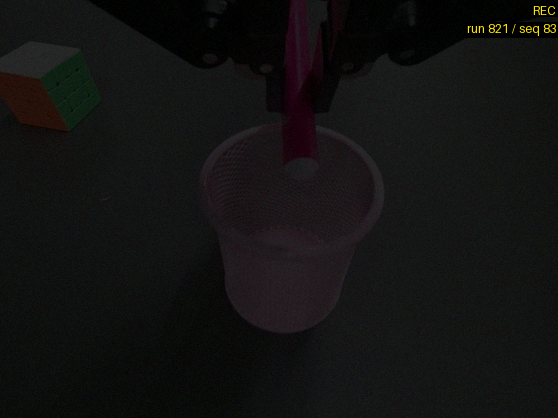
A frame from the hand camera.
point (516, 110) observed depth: 37.3 centimetres
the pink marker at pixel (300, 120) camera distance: 13.8 centimetres
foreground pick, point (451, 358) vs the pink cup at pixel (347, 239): The pink cup at pixel (347, 239)
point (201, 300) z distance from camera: 22.2 centimetres
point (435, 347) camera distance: 20.5 centimetres
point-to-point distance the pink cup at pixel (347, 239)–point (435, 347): 11.9 centimetres
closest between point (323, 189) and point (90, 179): Point (323, 189)
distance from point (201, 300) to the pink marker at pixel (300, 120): 14.1 centimetres
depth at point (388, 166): 31.0 centimetres
